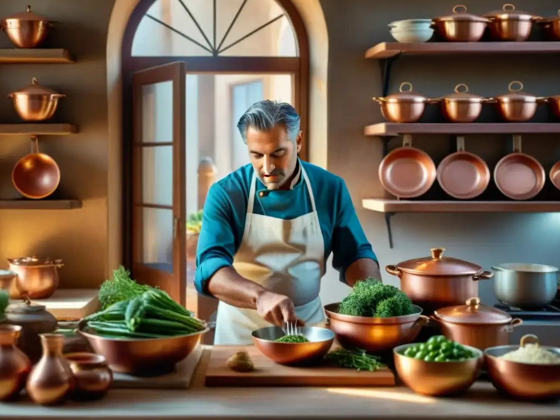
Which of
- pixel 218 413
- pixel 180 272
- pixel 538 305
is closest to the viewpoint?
pixel 218 413

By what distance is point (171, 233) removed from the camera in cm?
429

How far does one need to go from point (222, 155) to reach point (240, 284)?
751 cm

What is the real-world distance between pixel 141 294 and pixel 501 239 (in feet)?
9.14

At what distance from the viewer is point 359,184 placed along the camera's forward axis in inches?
166

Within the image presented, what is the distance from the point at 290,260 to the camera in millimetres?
2855

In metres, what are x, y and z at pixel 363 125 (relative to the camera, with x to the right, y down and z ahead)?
(0.48, -0.49, 4.20)

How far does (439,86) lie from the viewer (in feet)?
13.7

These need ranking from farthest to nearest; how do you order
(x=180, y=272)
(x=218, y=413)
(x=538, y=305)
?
(x=180, y=272) → (x=538, y=305) → (x=218, y=413)

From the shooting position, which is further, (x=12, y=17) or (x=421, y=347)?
(x=12, y=17)

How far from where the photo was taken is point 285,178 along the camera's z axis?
102 inches

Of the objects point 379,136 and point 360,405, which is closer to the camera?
point 360,405

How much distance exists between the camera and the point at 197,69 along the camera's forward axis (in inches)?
178

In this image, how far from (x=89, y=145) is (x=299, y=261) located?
188cm

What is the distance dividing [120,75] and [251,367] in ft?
9.59

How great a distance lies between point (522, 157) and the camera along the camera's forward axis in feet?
13.6

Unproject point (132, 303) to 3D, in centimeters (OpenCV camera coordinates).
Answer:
(-41, 26, 200)

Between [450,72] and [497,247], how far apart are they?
41.7 inches

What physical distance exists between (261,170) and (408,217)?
6.19 feet

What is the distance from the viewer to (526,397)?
5.96ft

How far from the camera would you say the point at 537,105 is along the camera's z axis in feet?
13.6

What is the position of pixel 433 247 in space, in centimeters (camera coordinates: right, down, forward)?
(88, 21, 417)

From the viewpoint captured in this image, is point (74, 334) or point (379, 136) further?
point (379, 136)
